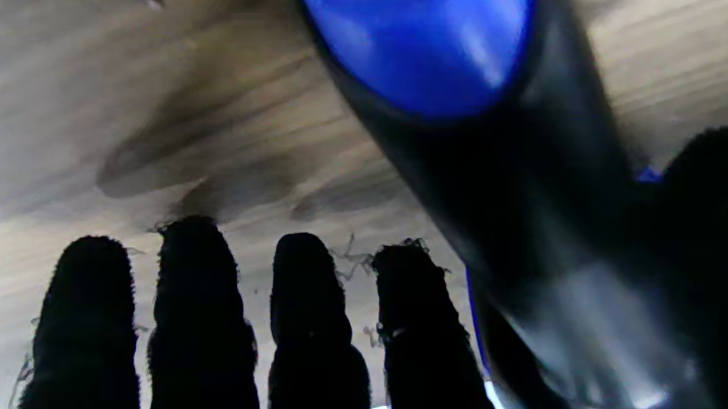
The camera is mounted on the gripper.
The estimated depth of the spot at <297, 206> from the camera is 0.156 metres.
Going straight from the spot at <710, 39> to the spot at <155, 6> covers 0.120 metres.
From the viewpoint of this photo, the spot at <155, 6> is 0.089 metres away.
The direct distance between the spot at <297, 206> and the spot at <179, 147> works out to 0.043 metres.
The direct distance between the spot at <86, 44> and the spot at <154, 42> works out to 0.012 metres.
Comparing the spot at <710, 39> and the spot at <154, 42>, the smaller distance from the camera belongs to the spot at <154, 42>.
